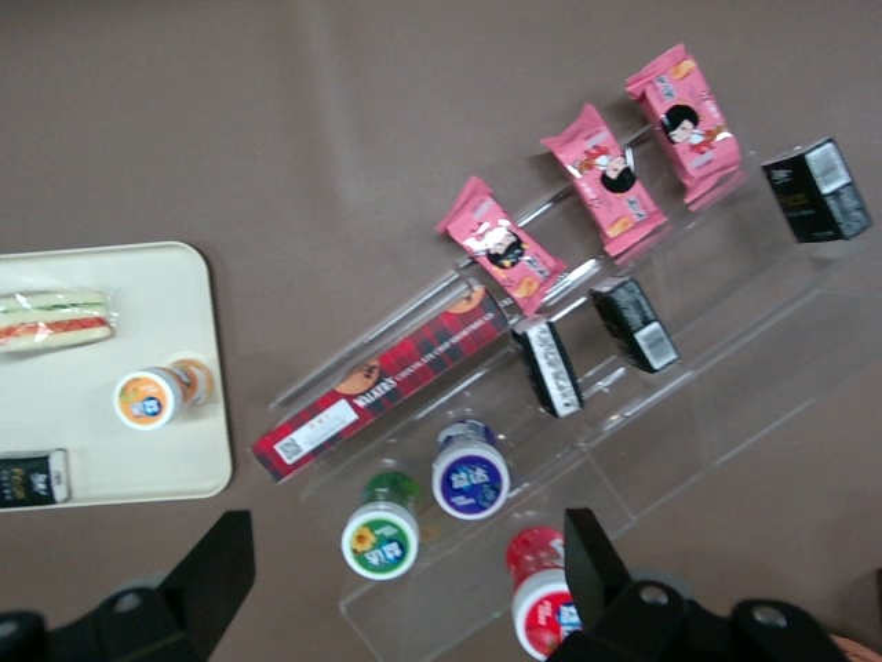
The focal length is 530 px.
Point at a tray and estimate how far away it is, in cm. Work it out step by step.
Position in the image: (57, 393)
Edge pixels: (98, 248), (119, 503)
Apparent size = sqrt((119 - 98)^2 + (503 - 248)^2) = 256 px
True size: about 26.8 cm
Distance from the camera = focal length * true size / apparent size = 530 * 26.8 / 256 = 55.5 cm
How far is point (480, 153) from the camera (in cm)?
52.1
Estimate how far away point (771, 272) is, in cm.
52.8
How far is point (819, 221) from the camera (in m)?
0.395
